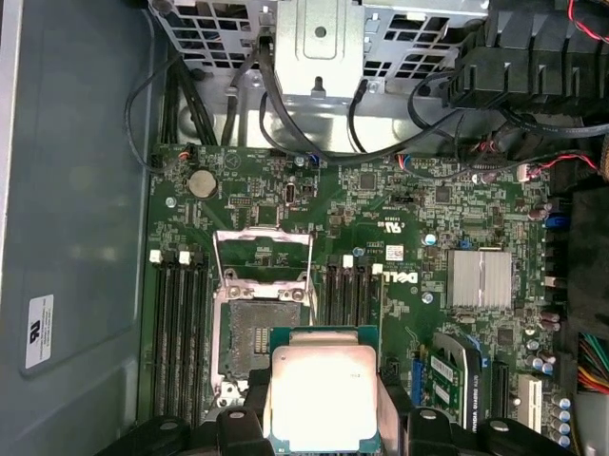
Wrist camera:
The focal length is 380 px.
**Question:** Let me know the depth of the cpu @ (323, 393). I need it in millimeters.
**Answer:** roughly 148 millimeters

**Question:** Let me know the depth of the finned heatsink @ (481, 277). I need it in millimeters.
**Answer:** roughly 275 millimeters

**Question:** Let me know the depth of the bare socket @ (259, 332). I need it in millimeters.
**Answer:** roughly 277 millimeters

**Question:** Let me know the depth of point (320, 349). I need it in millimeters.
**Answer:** roughly 150 millimeters

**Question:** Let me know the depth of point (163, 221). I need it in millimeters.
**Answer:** roughly 280 millimeters

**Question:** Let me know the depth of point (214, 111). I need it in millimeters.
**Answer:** roughly 301 millimeters

